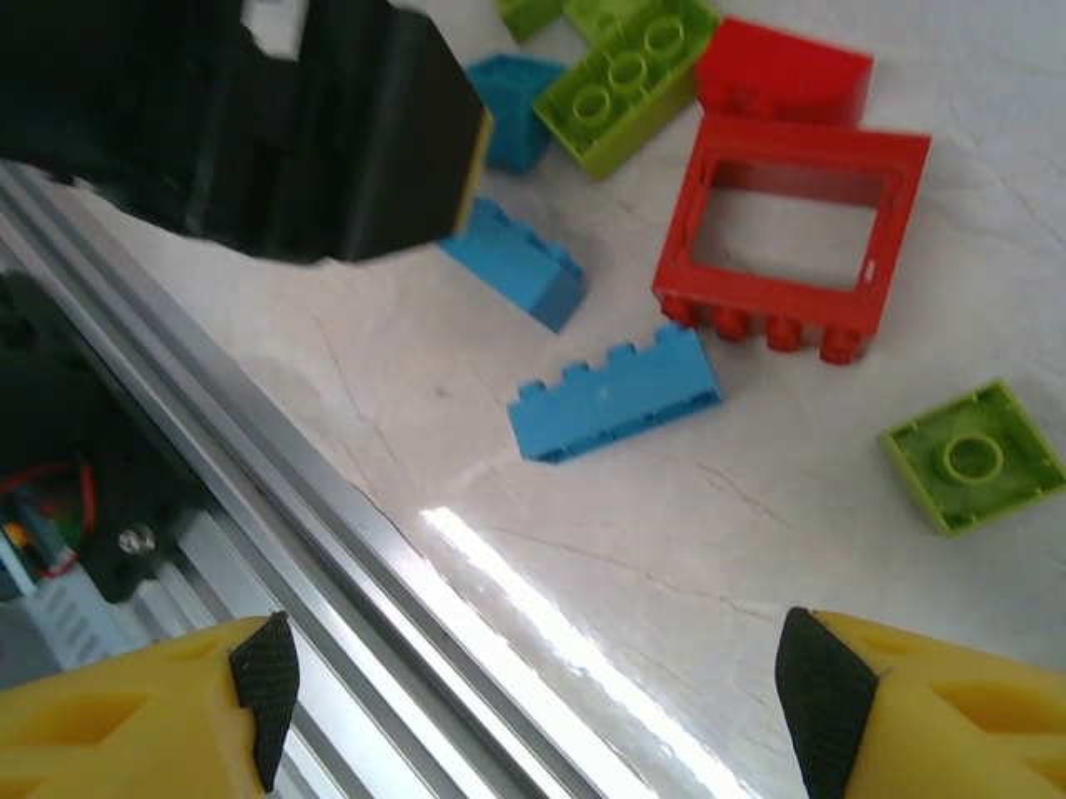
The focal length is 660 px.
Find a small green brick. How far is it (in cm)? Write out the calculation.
Location: (971, 458)
Edges: (949, 404), (1000, 516)
Size in pixels = √((1000 - 949)² + (516 - 404)²) = 123 px
Actual size ≈ 3.1 cm
Depth = focal length · actual size / size in pixels = 660 · 3.1 / 123 = 16.6 cm
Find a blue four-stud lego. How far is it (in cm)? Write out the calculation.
Location: (650, 387)
Edges: (515, 429), (706, 359)
Size in pixels = √((706 - 515)² + (429 - 359)²) = 203 px
Actual size ≈ 6.2 cm
Depth = focal length · actual size / size in pixels = 660 · 6.2 / 203 = 20.2 cm
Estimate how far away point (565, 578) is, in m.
0.228
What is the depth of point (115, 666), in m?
0.073
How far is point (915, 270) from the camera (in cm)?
20.1
